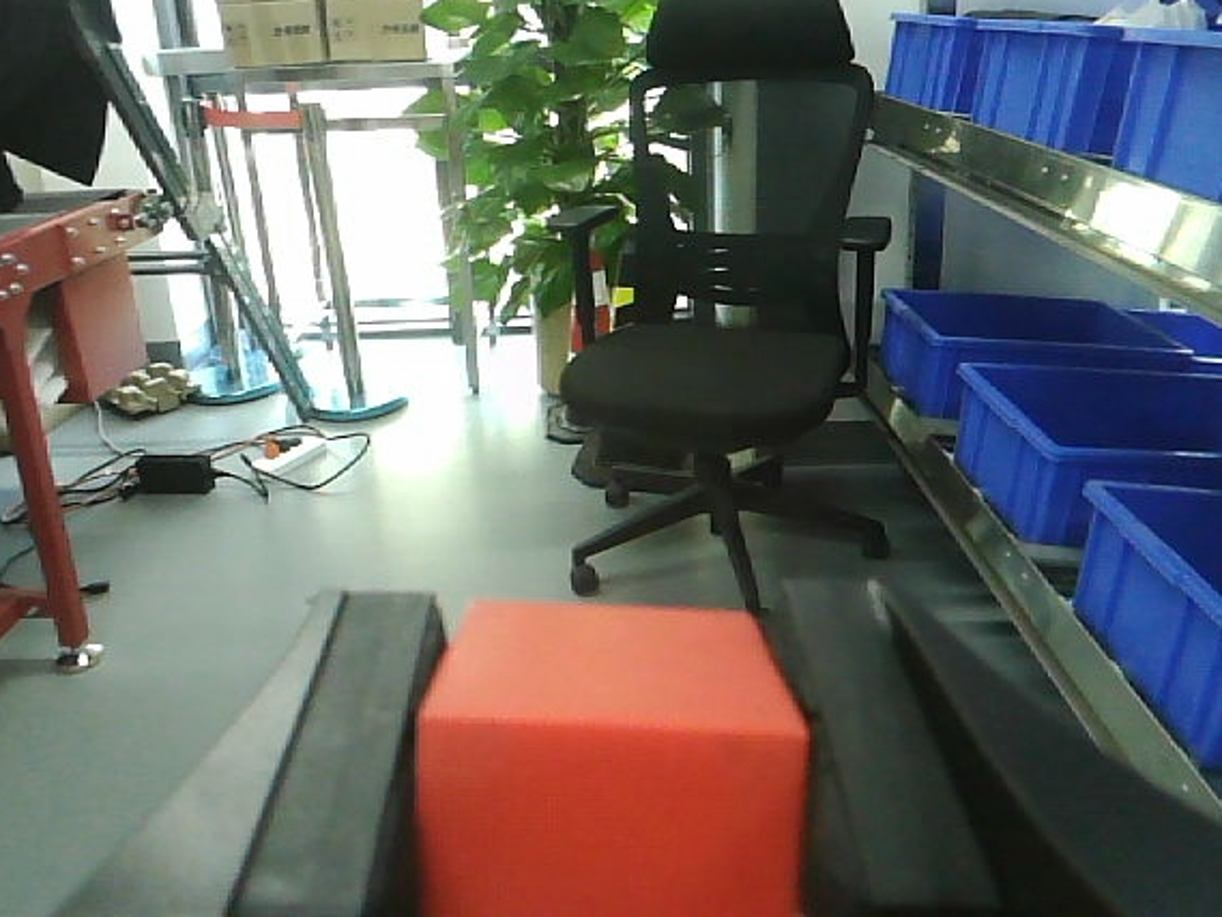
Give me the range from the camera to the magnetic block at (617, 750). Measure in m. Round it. That's 0.08 m.
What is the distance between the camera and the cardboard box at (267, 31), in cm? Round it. It's roughly 265 cm from the lens.
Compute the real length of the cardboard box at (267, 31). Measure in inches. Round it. 9 in, roughly.
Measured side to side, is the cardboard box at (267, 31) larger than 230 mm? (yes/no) No.
